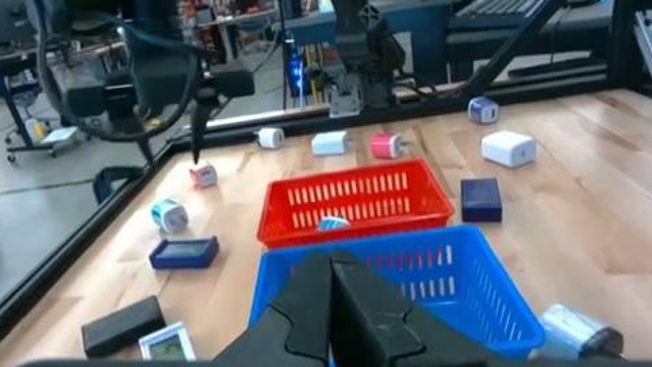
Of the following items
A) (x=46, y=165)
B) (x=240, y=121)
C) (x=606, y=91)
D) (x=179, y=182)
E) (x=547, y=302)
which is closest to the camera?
(x=547, y=302)

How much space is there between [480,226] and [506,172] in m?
0.118

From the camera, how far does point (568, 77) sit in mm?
720

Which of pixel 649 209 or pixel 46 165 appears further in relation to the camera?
pixel 46 165

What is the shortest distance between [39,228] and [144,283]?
2.591 metres

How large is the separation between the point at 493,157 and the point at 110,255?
0.455m

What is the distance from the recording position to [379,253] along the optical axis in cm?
32.2

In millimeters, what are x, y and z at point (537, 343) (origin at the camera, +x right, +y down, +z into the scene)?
(102, 78, 220)

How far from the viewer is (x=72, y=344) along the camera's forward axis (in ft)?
1.127

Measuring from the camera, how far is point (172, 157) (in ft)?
2.427

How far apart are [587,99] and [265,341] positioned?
742 mm

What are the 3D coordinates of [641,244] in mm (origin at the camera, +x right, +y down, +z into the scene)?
(246, 48, 362)

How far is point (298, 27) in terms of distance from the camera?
43.12 inches

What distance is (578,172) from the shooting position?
48.3cm

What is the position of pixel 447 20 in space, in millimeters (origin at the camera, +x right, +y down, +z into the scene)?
(260, -353, 980)

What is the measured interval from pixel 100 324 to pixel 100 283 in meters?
0.093

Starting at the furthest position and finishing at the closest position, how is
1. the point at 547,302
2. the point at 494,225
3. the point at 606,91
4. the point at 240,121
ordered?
the point at 240,121 > the point at 606,91 > the point at 494,225 > the point at 547,302

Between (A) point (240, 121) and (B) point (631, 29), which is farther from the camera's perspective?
(A) point (240, 121)

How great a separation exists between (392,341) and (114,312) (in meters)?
0.352

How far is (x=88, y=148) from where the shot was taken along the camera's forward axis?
377.5cm

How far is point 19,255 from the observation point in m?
2.217

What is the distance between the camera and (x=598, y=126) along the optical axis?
0.584 m

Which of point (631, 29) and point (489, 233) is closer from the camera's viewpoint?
point (489, 233)
